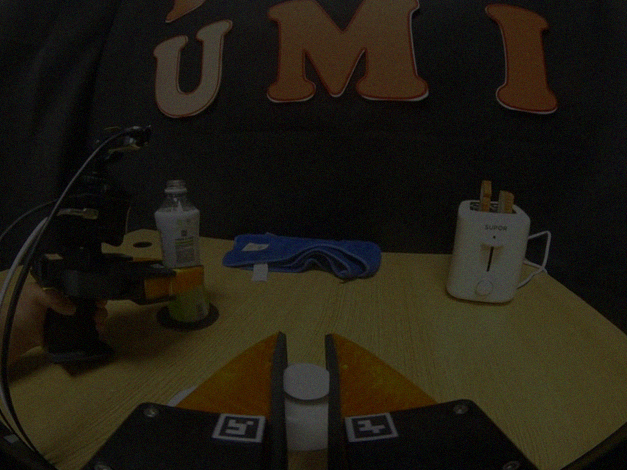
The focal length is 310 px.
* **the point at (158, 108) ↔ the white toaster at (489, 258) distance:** 967 millimeters.
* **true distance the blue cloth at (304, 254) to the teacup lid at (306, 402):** 539 millimeters.
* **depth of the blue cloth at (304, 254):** 638 millimeters.
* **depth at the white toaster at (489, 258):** 410 millimeters.
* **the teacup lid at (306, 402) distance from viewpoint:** 100 millimeters.
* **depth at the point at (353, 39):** 537 millimeters.
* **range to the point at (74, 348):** 229 millimeters.
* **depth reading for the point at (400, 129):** 592 millimeters.
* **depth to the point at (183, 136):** 753 millimeters.
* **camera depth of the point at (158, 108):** 750 millimeters.
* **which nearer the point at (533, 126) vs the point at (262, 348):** The point at (262, 348).
